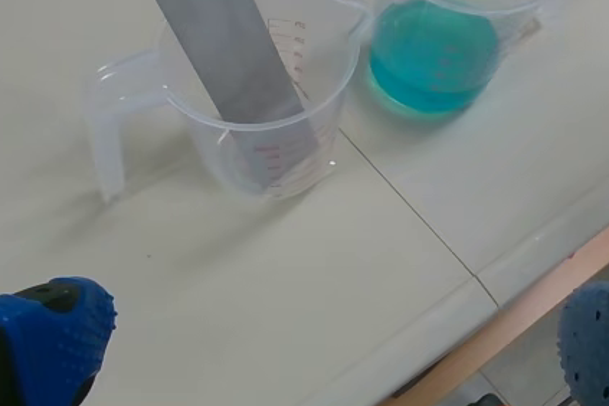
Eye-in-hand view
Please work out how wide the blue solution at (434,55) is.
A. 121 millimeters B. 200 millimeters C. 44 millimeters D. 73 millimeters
D.
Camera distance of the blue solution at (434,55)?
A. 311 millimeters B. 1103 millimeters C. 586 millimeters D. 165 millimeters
A.
